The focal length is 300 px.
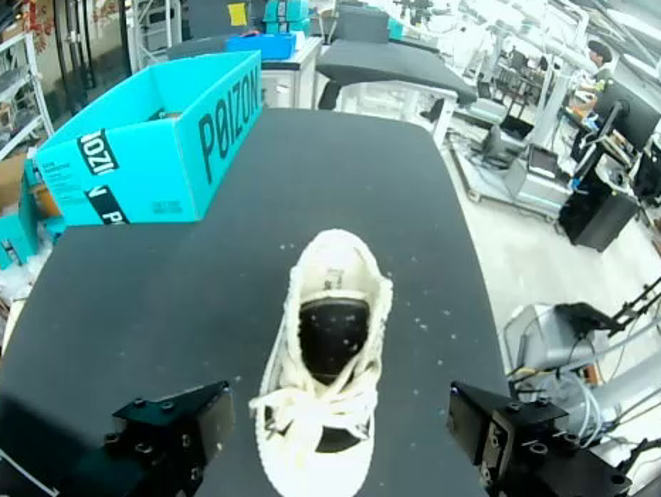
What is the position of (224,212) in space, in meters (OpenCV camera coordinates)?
(-0.148, -0.053, 0.403)

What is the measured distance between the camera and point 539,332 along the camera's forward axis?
0.823 m

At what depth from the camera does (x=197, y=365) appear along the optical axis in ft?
0.845

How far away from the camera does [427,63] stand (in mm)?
1474

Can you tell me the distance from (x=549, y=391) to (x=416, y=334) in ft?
2.838

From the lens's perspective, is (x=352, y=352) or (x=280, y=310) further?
(x=280, y=310)

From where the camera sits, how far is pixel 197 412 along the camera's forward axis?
72 millimetres

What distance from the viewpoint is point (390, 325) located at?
313mm

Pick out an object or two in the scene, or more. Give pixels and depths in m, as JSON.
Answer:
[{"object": "insole", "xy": [335, 334], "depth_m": 0.224}]

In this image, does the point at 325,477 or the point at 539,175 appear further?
the point at 539,175

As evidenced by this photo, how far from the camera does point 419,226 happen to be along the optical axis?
0.431m

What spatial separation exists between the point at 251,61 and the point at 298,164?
242mm

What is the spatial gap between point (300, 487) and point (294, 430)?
4.8cm

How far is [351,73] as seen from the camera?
3.637 feet

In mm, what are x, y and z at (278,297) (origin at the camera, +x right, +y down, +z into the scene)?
(-57, 53, 321)

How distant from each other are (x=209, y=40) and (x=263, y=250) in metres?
1.493

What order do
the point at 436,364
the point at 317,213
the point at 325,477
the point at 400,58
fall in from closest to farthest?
1. the point at 325,477
2. the point at 436,364
3. the point at 317,213
4. the point at 400,58

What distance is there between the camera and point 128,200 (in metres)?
0.342
